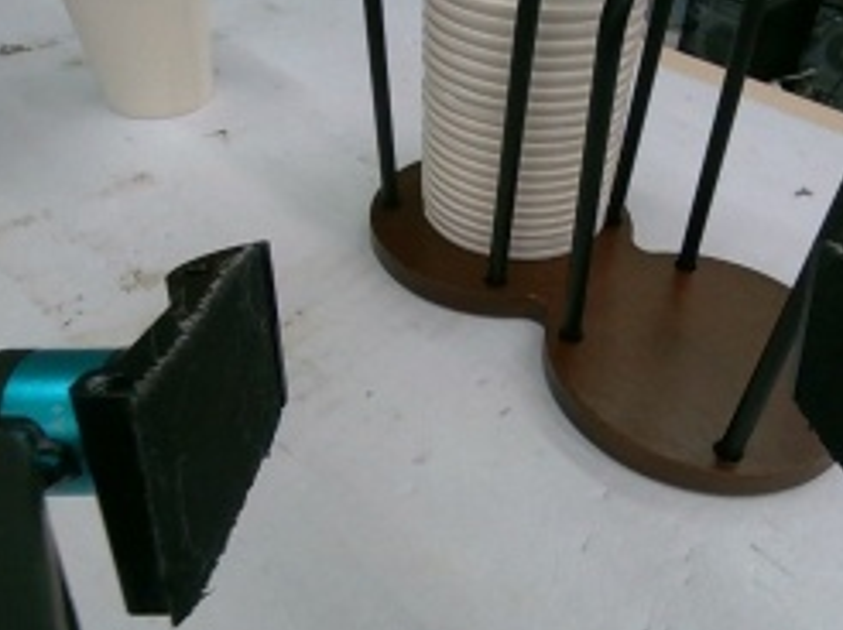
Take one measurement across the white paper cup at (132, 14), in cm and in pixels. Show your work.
Physical span ~ 6.1 cm
Edges: (72, 20), (208, 8)
Apparent span = sqrt((208 - 72)**2 + (20 - 8)**2) = 137 px
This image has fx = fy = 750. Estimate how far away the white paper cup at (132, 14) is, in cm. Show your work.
Distance from the camera = focal length * physical span / apparent span = 750 * 6.1 / 137 = 33.4 cm
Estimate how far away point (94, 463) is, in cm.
7.0
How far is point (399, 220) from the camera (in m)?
0.30
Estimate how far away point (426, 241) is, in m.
0.29
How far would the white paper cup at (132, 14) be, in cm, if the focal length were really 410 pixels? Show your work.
Distance from the camera = focal length * physical span / apparent span = 410 * 6.1 / 137 = 18.3 cm
